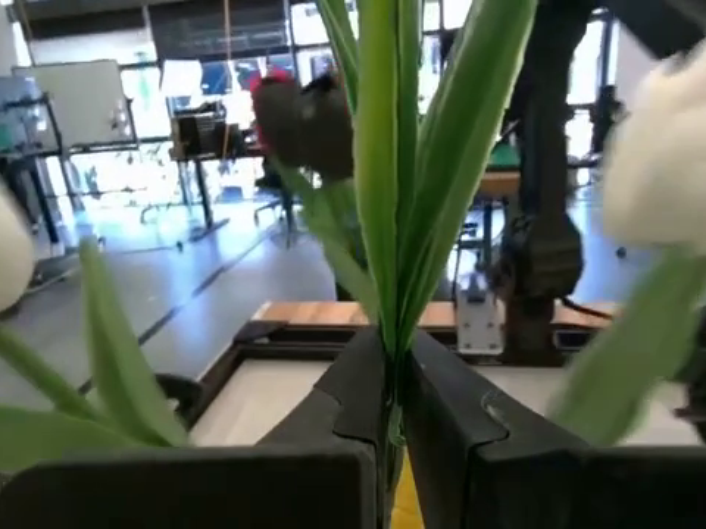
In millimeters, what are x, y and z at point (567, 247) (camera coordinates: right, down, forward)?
(222, -17, 495)

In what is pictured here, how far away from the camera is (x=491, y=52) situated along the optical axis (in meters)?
0.086

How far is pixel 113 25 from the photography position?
3.455 metres

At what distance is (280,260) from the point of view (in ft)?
10.556

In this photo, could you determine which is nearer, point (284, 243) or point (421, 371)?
point (421, 371)

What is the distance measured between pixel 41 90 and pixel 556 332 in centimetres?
347.6

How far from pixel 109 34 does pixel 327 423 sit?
4208mm

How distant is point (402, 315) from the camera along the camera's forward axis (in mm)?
95

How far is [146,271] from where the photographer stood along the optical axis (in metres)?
3.241

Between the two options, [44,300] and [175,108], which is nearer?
[44,300]

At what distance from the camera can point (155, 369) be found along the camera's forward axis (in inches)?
79.00

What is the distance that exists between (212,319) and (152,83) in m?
2.086

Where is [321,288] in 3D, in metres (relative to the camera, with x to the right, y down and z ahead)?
(-0.181, 0.139, 2.730)

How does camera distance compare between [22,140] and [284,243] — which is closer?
[22,140]

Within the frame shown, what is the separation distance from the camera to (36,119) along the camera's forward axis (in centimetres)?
291.5

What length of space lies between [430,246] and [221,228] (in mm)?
4133

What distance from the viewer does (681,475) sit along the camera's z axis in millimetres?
35

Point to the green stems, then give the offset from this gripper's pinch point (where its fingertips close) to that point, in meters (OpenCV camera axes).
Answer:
(389, 315), offset (-0.002, -0.010, -0.014)
